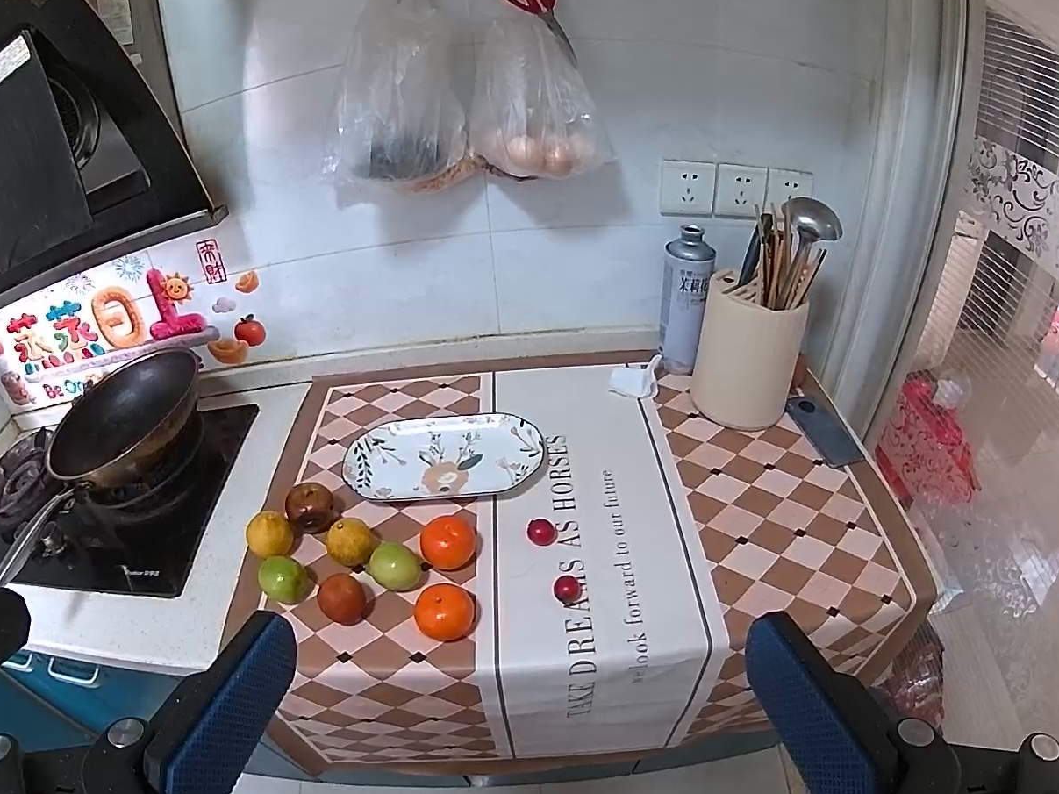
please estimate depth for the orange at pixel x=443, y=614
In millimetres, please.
It's roughly 550mm from the lens.
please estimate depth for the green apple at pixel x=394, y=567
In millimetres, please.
It's roughly 594mm from the lens.
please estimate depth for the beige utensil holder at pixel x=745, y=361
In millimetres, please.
It's roughly 703mm from the lens.
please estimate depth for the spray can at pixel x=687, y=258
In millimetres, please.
It's roughly 755mm from the lens.
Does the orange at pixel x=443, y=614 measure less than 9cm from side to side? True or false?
true
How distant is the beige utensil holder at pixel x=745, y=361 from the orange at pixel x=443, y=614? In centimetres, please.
Somewhere around 51.8cm.
